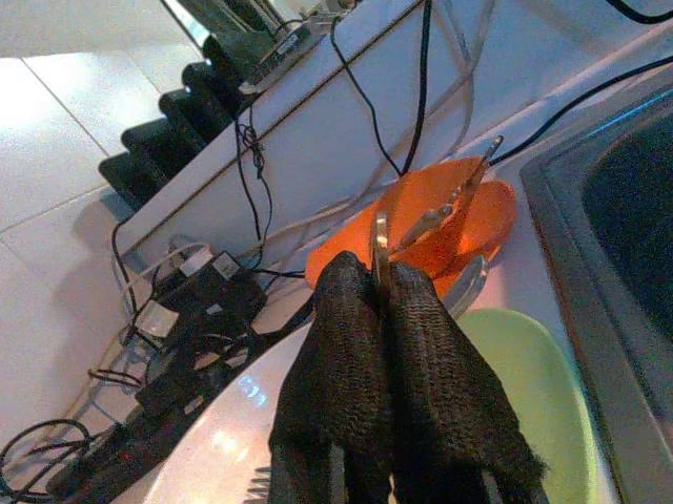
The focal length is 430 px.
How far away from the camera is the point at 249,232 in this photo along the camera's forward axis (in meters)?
0.65

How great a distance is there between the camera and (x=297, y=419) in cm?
6.0

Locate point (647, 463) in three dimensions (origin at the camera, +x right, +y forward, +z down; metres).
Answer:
(0.107, 0.144, 0.073)

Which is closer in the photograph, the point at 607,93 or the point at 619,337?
the point at 619,337

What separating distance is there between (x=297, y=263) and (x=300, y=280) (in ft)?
0.10

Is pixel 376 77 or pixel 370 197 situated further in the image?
pixel 370 197

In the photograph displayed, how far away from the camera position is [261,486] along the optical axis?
222mm

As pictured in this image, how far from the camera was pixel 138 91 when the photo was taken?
97.2 cm

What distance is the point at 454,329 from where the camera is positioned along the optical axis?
7.2 cm

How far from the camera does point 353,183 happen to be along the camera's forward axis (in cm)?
55.6

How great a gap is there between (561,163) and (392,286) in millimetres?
377

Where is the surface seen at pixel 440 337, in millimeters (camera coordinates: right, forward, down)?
(16, 68, 14)

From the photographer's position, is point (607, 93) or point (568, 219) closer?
point (568, 219)

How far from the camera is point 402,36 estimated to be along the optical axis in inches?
17.86

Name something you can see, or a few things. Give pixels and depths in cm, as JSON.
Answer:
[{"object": "thin metal utensil", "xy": [381, 240], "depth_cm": 9.1}]

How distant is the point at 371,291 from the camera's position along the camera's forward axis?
0.09m

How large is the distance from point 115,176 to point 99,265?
0.15 meters

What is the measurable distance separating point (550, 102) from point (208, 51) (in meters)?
0.44
